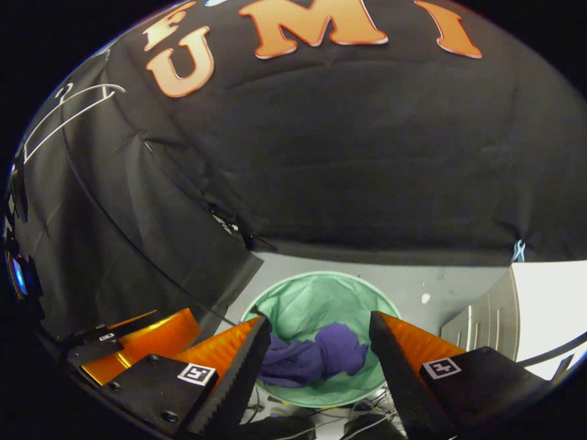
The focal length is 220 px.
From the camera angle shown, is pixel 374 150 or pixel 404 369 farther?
pixel 374 150

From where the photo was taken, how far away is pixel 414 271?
2.666 ft

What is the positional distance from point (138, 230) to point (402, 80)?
3.668 ft

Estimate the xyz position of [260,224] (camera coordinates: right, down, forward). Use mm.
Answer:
(-160, 27, 1024)

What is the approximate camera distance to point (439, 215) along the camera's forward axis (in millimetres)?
711

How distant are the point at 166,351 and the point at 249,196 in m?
0.826

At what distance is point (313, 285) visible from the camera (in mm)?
494

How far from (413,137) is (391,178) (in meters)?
0.186

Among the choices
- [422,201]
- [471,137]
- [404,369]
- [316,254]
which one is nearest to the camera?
[404,369]

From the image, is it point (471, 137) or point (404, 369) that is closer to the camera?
point (404, 369)

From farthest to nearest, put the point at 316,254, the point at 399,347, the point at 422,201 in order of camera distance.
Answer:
the point at 316,254, the point at 422,201, the point at 399,347

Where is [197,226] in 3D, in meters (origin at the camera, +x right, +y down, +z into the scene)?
(-0.452, 0.029, 0.931)

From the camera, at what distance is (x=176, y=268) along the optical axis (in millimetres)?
820

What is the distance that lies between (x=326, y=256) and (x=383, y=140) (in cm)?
65.6

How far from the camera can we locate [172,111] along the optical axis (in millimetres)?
682

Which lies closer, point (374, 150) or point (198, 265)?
point (374, 150)

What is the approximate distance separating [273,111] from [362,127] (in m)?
0.291

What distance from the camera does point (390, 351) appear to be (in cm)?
9.1

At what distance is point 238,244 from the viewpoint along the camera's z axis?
3.526ft

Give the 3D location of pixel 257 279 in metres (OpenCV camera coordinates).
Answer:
(-0.190, 0.346, 1.041)

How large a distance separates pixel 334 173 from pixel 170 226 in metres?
0.730

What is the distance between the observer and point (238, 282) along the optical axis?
102.5 cm

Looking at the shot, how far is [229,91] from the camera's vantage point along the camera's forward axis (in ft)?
1.900
